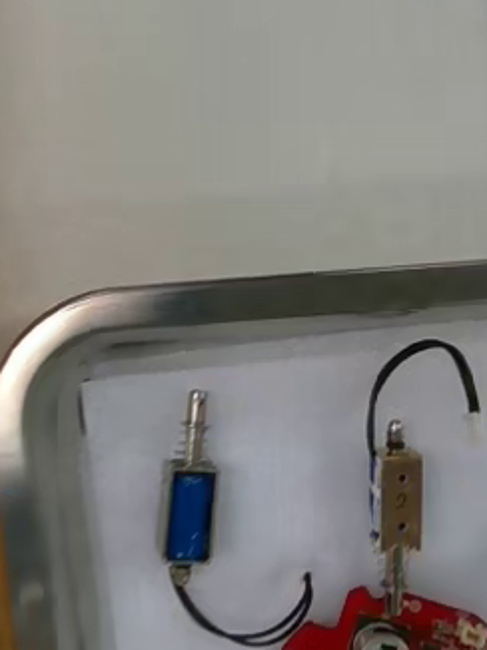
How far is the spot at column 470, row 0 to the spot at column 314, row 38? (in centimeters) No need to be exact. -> It's about 5 centimeters.
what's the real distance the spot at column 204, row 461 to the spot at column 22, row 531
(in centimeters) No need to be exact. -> They're about 6 centimeters apart.
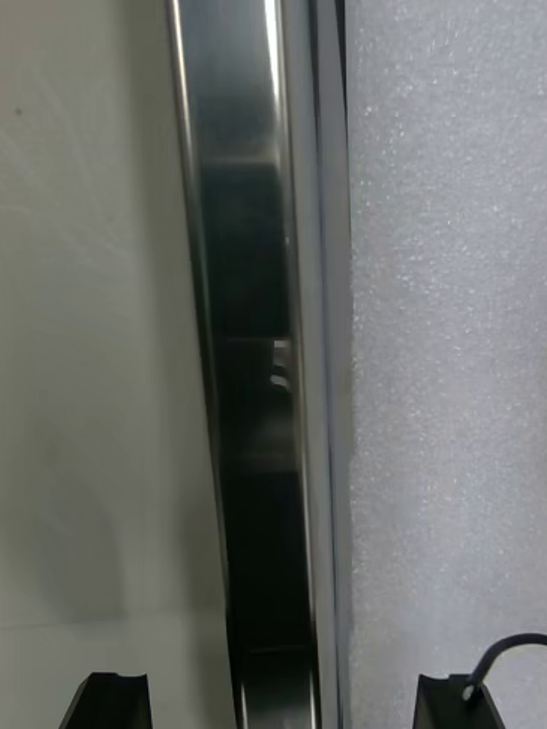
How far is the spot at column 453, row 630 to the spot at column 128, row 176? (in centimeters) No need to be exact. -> It's about 10 centimeters.
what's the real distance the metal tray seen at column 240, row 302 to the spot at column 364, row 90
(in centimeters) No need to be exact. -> They're about 4 centimeters apart.
